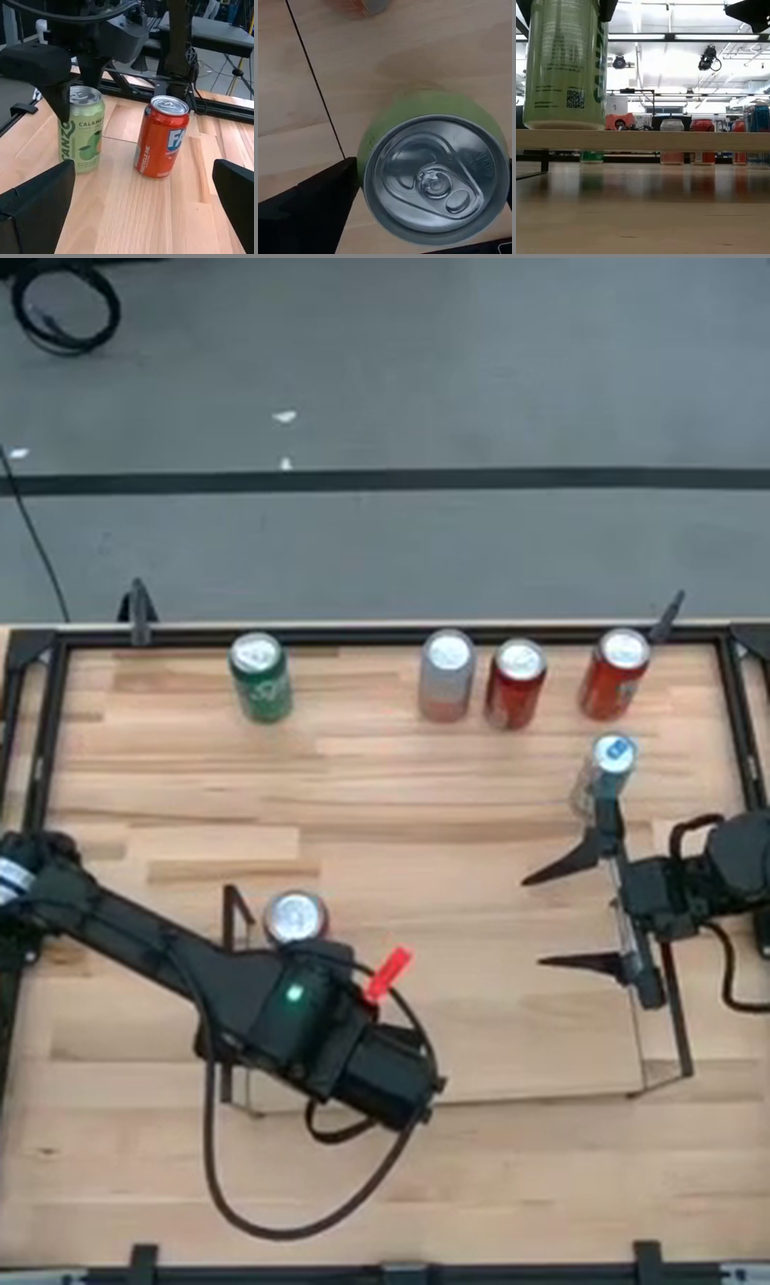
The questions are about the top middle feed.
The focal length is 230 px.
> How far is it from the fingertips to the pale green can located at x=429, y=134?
around 3.0 centimetres
